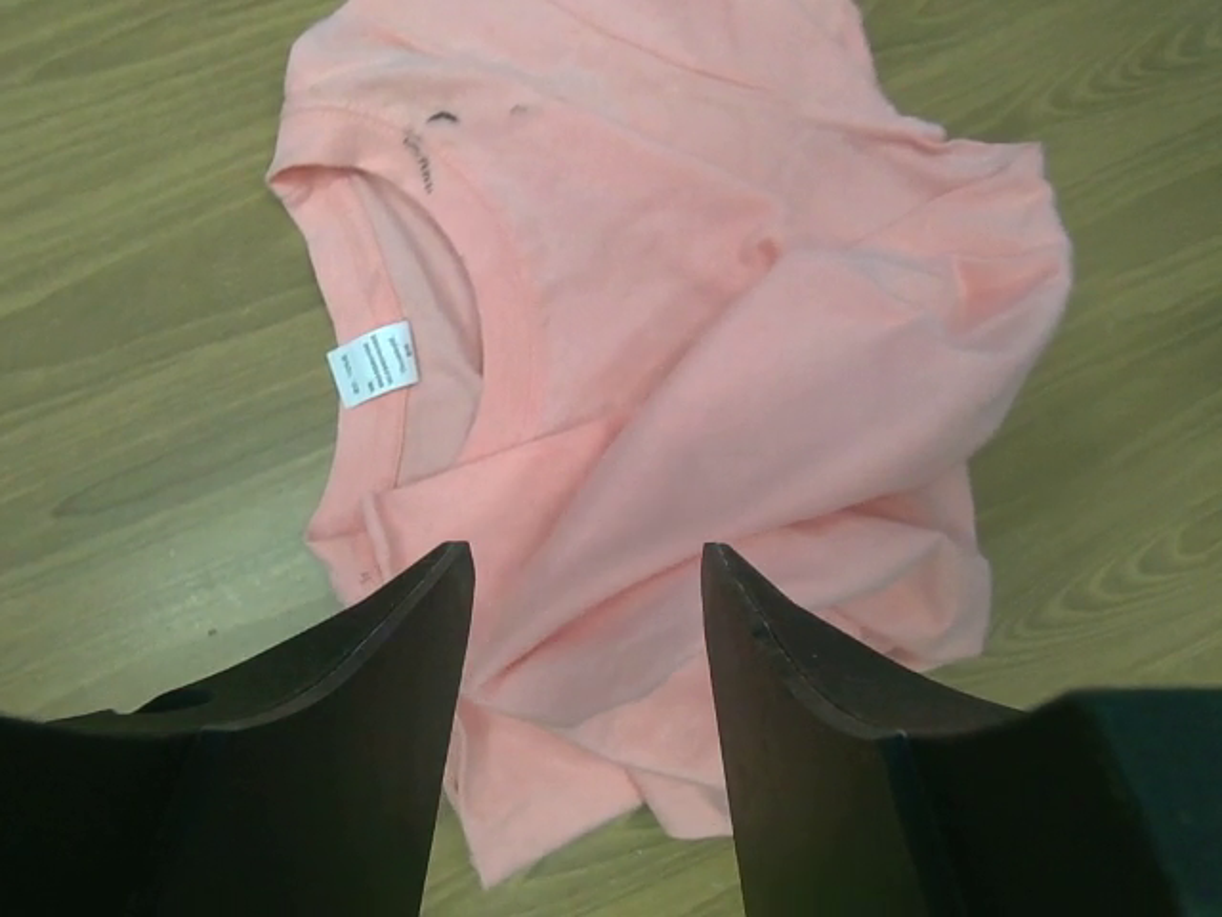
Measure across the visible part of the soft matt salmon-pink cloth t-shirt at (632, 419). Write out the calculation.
Actual span ≈ 26.2 cm
Edge pixels: (337, 451), (1022, 377)
Span in pixels = sqrt((1022 - 337)^2 + (451 - 377)^2) = 689 px
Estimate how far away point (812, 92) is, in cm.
32.3
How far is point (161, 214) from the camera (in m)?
0.299
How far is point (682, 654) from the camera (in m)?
0.222
